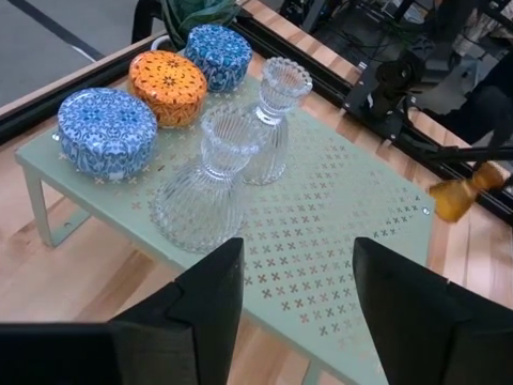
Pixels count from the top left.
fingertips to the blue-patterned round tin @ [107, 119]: 18 cm
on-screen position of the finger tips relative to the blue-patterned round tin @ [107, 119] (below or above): below
